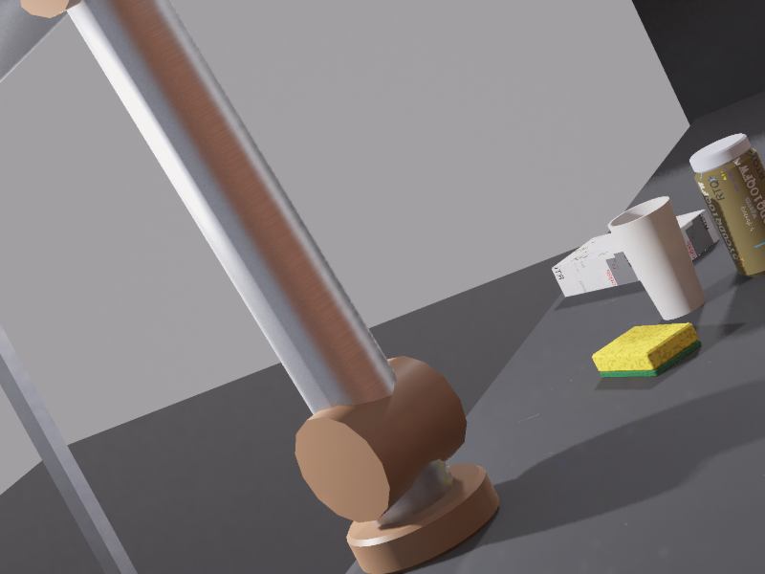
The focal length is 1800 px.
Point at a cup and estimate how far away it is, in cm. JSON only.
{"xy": [659, 256], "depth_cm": 179.4}
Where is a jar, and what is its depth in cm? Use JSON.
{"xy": [735, 198], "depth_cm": 178.6}
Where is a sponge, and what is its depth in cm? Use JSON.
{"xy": [646, 350], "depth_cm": 166.3}
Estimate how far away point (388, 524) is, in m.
1.504
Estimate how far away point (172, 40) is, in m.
1.461
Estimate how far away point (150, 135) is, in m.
1.474
